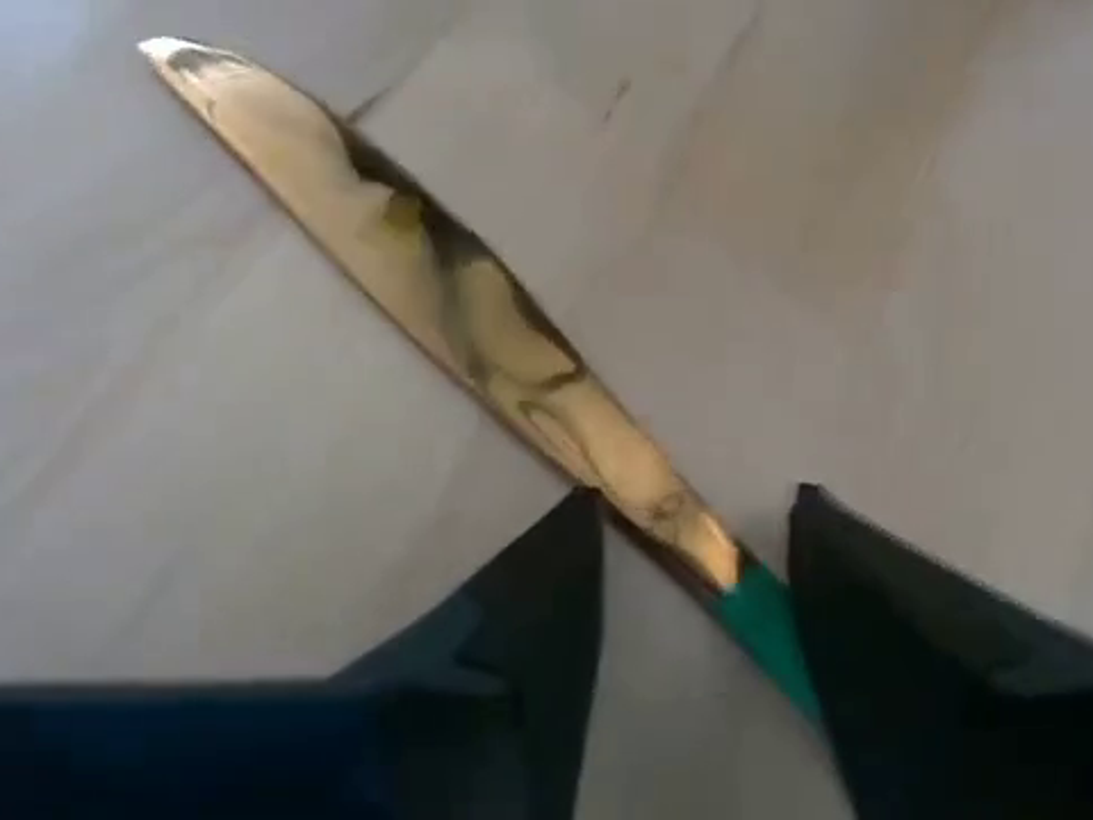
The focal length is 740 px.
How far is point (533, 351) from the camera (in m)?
0.10
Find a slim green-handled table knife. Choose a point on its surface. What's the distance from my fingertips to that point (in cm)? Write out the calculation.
Where the fingertips would meet: pixel (690, 538), depth ≈ 10.9 cm
Slim green-handled table knife: pixel (431, 274), depth ≈ 10.6 cm
Forward = object depth − fingertip depth = 10.6 − 10.9 = -0.3 cm
Right of the fingertips ≈ -3.7 cm
Down from the fingertips ≈ -3.8 cm
Distance = √(forward² + right² + down²) = √((-0.3)² + (-3.7)² + (-3.8)²) = 5.3 cm
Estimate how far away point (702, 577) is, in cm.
10.0
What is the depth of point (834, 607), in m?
0.09
